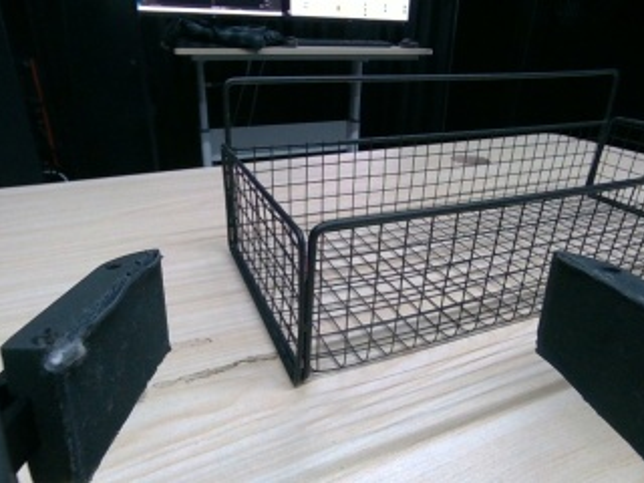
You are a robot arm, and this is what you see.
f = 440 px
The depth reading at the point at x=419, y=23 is 84.1 inches.
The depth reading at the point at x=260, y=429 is 7.1 inches.
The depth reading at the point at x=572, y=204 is 16.6 inches.
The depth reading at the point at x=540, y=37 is 56.4 inches.
